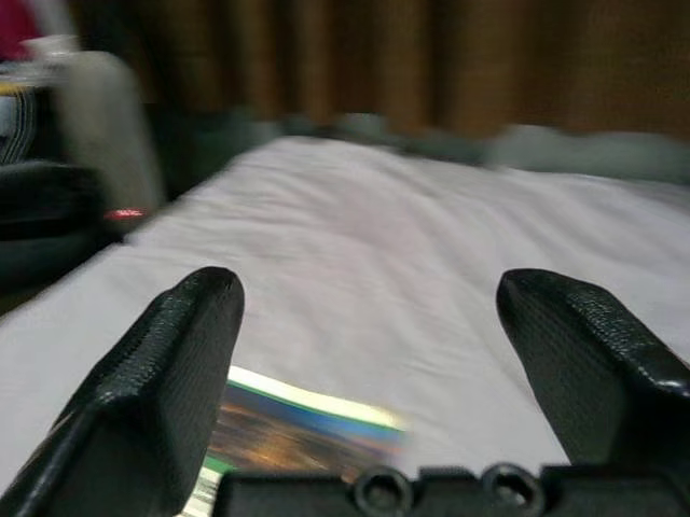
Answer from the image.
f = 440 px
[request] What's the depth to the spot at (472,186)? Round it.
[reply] Approximately 79 centimeters.
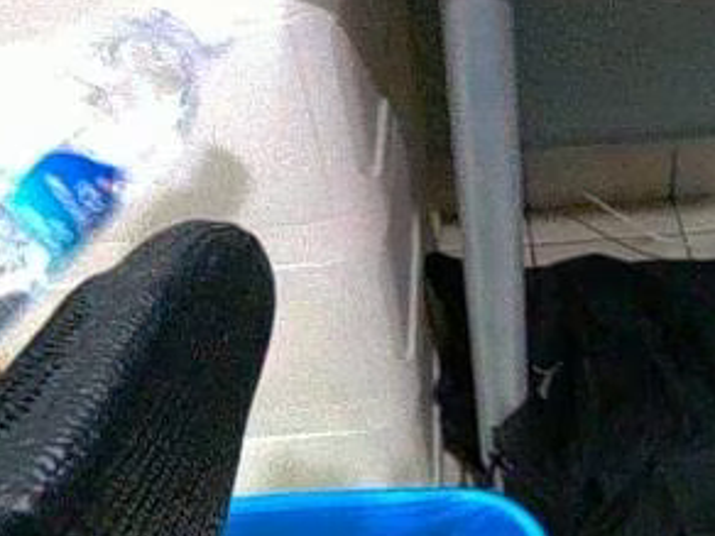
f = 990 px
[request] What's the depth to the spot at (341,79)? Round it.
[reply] Approximately 58 centimeters.
